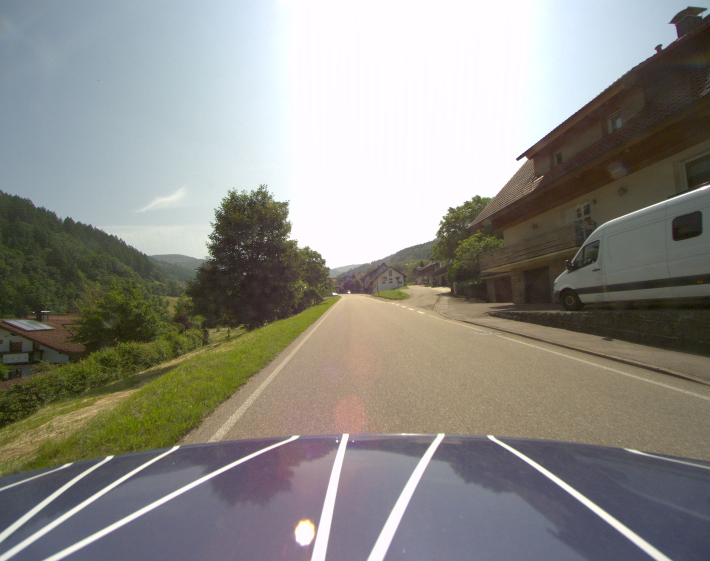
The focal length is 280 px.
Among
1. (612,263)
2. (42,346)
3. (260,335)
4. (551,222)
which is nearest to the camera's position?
(612,263)

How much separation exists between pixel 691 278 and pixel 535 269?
35.2ft

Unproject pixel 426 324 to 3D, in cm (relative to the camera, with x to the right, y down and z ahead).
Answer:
(338, 212, 1340)

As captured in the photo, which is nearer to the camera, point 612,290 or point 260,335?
point 612,290

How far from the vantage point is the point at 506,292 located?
23877 mm

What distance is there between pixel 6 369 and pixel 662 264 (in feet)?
132

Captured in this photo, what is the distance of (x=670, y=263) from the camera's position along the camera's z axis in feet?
21.4

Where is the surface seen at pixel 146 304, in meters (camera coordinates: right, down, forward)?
(-23.06, 2.71, 30.29)

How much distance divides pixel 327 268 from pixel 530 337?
29.9 m

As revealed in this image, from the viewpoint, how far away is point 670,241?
6.58 meters

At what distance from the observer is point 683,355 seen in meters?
5.88

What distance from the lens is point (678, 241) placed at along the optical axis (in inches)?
256

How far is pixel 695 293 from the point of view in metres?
6.10

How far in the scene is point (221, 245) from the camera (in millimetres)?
19057

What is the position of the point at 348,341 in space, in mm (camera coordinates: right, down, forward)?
(-230, 2056, 9325)

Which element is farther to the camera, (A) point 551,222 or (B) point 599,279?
(A) point 551,222

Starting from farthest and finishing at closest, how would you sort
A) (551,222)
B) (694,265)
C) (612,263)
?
(551,222), (612,263), (694,265)

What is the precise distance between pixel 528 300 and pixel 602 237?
975 cm

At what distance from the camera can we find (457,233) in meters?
37.4

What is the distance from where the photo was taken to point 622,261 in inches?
300

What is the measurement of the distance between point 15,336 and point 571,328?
43131mm

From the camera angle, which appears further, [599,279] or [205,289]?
[205,289]

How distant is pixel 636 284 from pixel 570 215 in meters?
8.56
